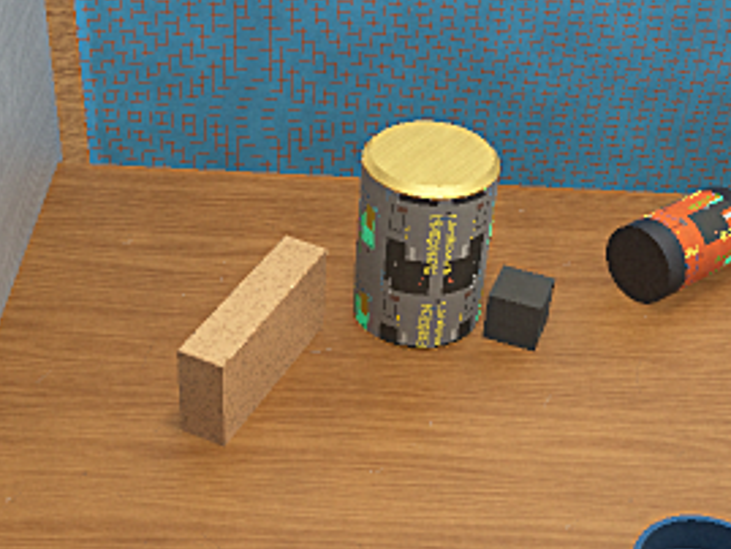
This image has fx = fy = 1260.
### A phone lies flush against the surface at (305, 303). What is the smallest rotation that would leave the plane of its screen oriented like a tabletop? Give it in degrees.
90

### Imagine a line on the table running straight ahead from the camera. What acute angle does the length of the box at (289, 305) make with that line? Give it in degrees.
23

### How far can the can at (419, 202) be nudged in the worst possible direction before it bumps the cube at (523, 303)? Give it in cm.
0.5

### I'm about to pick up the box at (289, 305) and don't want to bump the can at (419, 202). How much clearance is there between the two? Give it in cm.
1.9

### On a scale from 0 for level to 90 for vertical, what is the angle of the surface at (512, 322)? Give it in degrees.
90

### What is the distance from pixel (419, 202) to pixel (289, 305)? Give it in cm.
8.8

